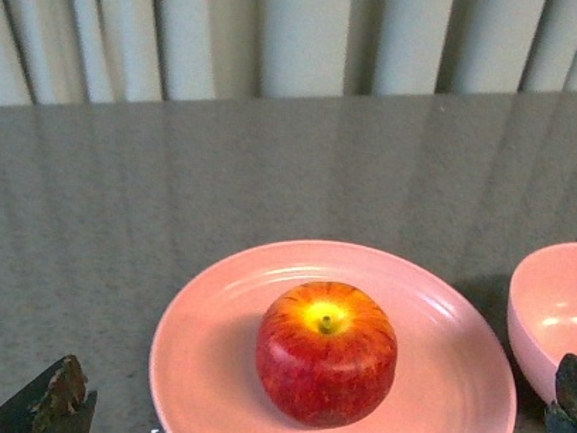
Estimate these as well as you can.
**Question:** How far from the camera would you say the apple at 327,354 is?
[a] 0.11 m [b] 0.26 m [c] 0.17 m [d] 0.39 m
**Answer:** b

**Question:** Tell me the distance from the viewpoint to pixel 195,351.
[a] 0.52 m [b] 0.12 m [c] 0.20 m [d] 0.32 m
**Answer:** d

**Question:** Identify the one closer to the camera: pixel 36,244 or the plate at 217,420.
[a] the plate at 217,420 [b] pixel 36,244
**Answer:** a

